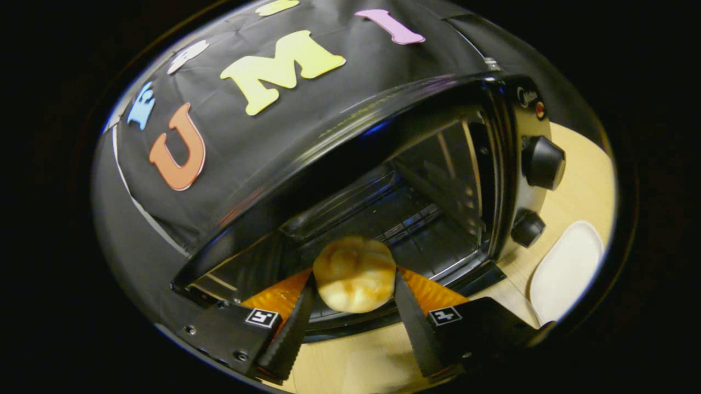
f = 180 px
Question: Quick one: depth of the pale yellow bun @ 354,273, in millimeters? Leave out the unit.
Answer: 112

Question: Kindly provide the distance between the pale yellow bun @ 354,273 and the lowered door @ 350,322. Report lengths in millimeters. Leave out the unit.
Answer: 106

Question: Tell me the distance between the camera and point 340,294. Report lengths in millimeters. Leave out the unit.
Answer: 105

Question: Distance between point 244,94 and point 241,89 please
Report lengths in millimeters. Leave out the unit.
Answer: 33

Question: Where along the depth axis is point 361,307, counting from the camera, in millimeters? Leave out the unit.
Answer: 102

